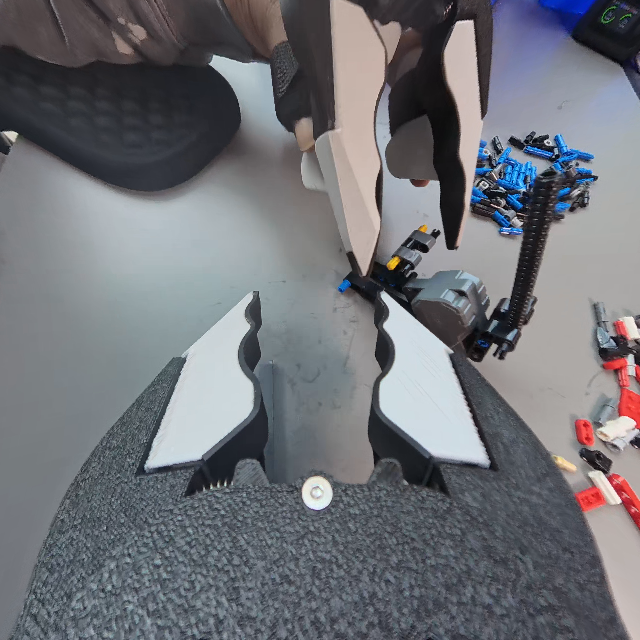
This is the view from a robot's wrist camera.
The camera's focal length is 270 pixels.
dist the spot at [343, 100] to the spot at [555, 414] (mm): 218
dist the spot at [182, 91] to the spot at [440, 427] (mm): 267
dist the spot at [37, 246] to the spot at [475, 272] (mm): 295
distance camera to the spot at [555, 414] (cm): 17.5
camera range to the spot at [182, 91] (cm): 19.6
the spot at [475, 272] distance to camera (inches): 8.0
